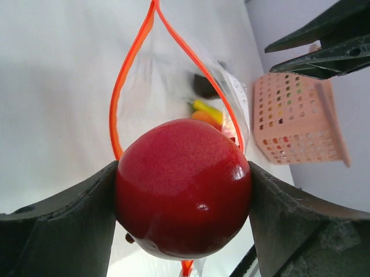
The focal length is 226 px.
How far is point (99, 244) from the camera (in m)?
0.10
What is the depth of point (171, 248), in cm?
9.9
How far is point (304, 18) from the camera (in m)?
0.73
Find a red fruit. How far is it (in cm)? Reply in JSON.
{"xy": [182, 187], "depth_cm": 9.6}
